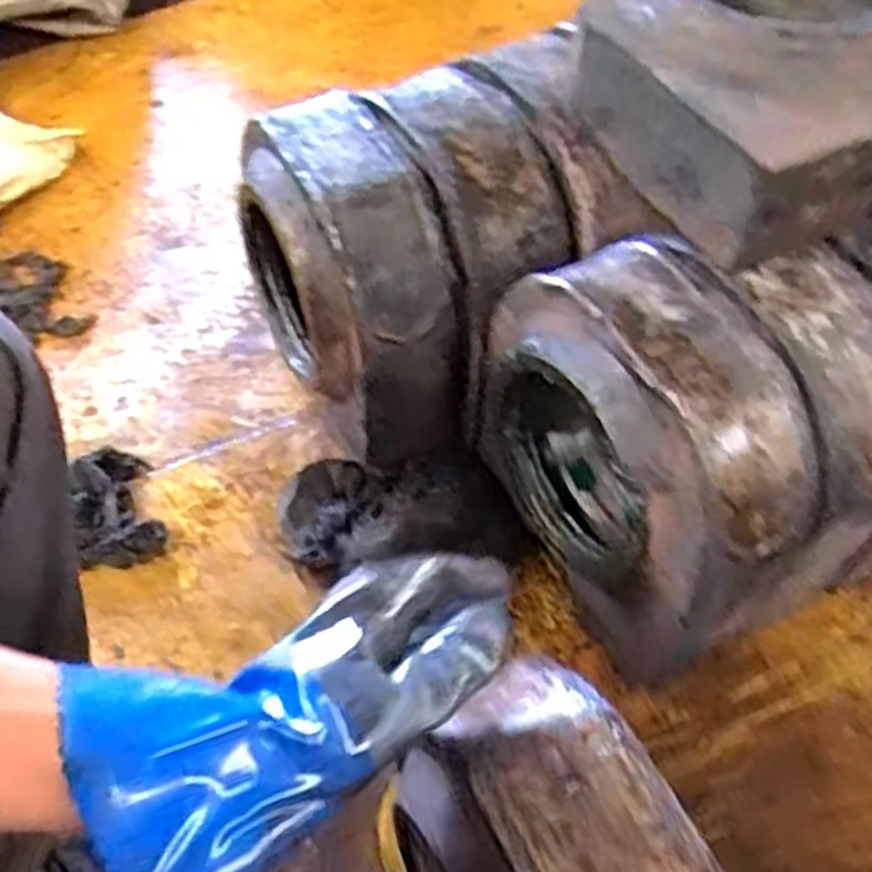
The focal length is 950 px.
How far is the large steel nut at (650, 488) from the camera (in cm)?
77.0
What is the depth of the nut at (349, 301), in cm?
89.0
